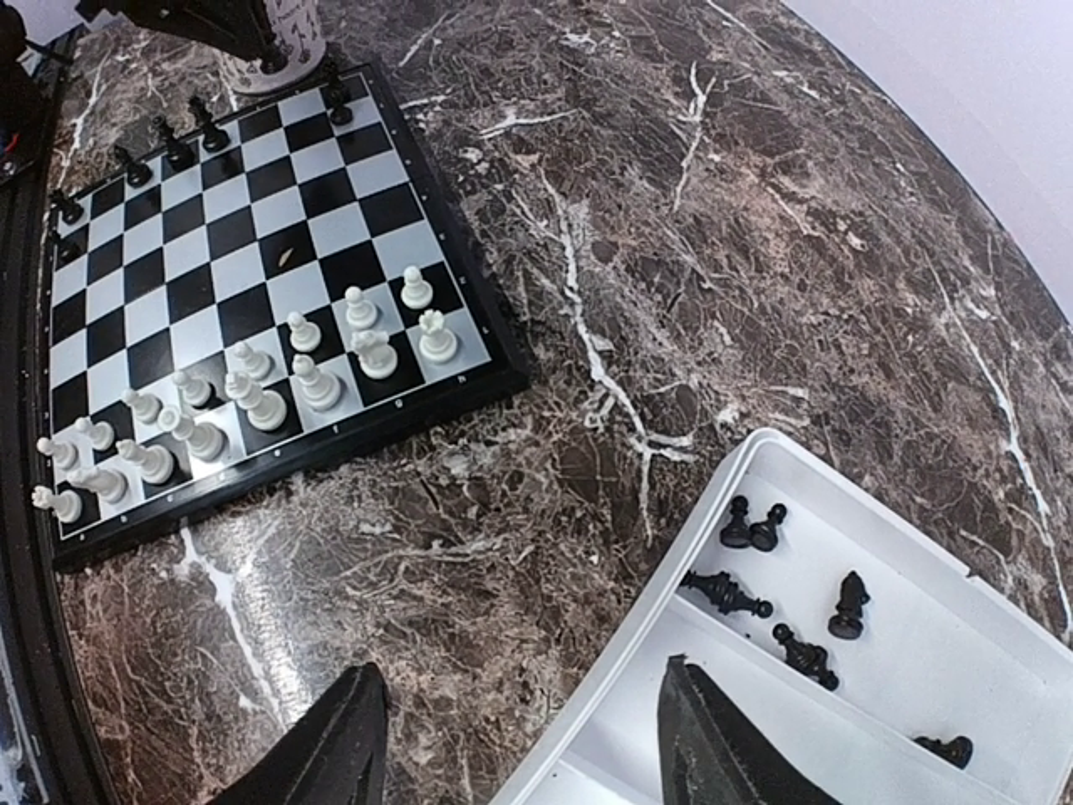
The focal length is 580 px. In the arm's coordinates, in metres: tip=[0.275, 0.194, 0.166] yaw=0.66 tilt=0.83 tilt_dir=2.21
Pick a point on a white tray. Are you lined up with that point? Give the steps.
White tray: pixel (990, 671)
Spot straight below the gripper: (515, 654)
Offset right in the picture ≈ 0.261 m
Offset up in the picture ≈ -0.041 m
Picture right, in the arm's axes = (cos(yaw), sin(yaw)) = (cos(0.66), sin(0.66)) = (0.790, 0.613)
Picture up, in the arm's axes = (-sin(yaw), cos(yaw)) = (-0.613, 0.790)
Move = offset right × picture right + offset up × picture up = 0.261 × (0.790, 0.613) + (-0.041) × (-0.613, 0.790) = (0.231, 0.128) m
Goal = tip + move = (0.275, 0.194) + (0.231, 0.128) = (0.506, 0.322) m
Length of the move = √(0.231² + 0.128²) = 0.264 m
Lined up (within 0.02 m)? 0.264 ≥ 0.02, so no
